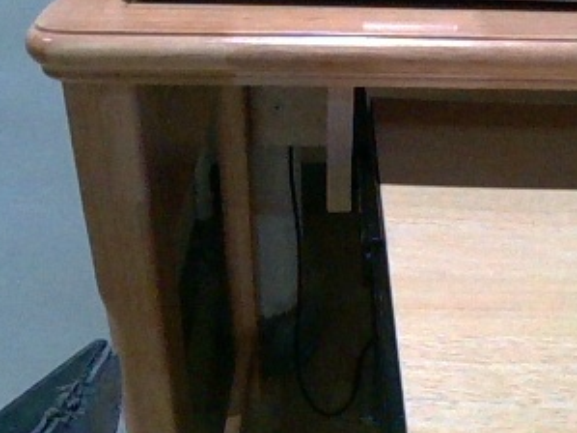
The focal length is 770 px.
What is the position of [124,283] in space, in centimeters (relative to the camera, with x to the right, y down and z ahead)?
(-9.3, 3.8, 45.0)

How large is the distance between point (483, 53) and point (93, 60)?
0.180 m

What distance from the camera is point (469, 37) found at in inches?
13.97

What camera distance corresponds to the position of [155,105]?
42.4cm

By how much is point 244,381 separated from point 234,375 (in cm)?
1.5

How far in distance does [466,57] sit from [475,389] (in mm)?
159

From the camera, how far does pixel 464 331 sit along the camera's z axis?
296 mm

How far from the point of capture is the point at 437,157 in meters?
0.416

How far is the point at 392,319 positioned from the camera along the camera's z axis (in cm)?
30.6

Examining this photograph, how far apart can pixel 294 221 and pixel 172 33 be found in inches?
25.71

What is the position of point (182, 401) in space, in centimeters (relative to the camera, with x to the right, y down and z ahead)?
(-6.9, 12.2, 51.9)

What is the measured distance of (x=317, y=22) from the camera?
0.369m

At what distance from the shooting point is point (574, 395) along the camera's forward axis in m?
0.266

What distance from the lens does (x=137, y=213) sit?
0.426 m

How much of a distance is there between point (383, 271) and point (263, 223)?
669 mm

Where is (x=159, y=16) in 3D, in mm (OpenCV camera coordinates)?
(-61, -96, 377)

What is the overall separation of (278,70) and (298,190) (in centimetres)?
62.5

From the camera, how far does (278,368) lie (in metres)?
1.157
